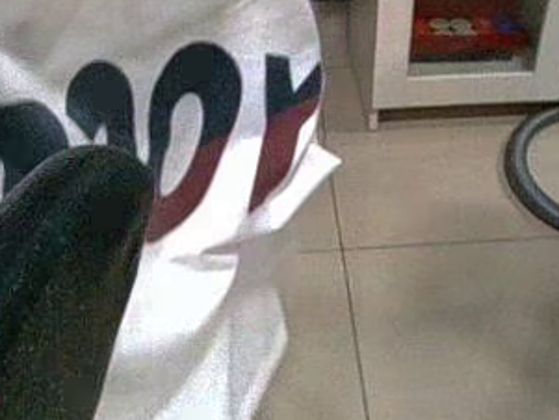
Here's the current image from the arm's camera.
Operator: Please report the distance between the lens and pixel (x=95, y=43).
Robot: 12.3 inches
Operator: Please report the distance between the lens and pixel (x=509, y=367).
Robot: 36.0 inches
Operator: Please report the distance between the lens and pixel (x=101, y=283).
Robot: 3.5 inches
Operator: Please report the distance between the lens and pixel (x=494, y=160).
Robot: 46.3 inches
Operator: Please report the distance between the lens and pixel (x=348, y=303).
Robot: 39.0 inches
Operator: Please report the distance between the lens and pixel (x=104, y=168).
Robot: 3.6 inches
